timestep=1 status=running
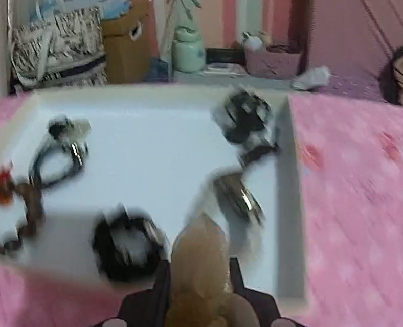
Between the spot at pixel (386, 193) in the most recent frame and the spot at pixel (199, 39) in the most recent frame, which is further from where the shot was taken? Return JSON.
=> {"estimate": "spot at pixel (199, 39) in the most recent frame"}
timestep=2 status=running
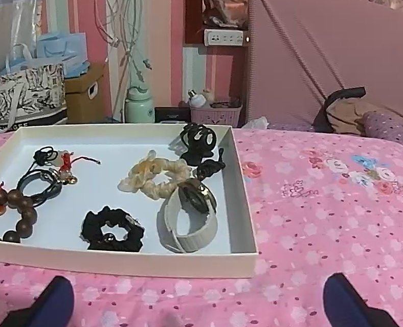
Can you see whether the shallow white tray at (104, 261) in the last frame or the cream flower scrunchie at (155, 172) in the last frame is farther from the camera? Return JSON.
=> {"estimate": "cream flower scrunchie"}
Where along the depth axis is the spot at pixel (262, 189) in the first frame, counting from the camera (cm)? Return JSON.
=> {"estimate_cm": 28.5}
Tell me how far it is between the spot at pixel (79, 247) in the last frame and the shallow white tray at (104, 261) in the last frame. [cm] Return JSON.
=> {"estimate_cm": 5.2}
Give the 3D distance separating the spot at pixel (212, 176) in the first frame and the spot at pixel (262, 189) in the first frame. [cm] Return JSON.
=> {"estimate_cm": 4.9}
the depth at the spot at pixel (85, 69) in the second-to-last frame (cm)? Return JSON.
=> {"estimate_cm": 75.6}
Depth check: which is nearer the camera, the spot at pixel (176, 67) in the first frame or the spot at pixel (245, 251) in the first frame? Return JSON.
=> {"estimate": "spot at pixel (245, 251) in the first frame"}
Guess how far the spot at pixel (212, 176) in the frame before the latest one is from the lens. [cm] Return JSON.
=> {"estimate_cm": 29.9}
